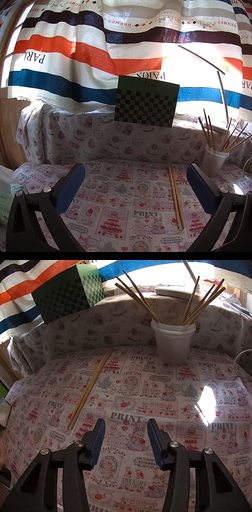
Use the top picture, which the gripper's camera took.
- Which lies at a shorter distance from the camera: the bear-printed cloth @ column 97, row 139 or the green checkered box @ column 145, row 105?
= green checkered box
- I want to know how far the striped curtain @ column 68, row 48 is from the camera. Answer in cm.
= 31.3
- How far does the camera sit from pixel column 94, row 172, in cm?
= 32.7
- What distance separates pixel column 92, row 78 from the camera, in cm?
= 35.5
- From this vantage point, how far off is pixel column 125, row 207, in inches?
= 8.4
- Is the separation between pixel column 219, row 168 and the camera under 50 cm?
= Yes
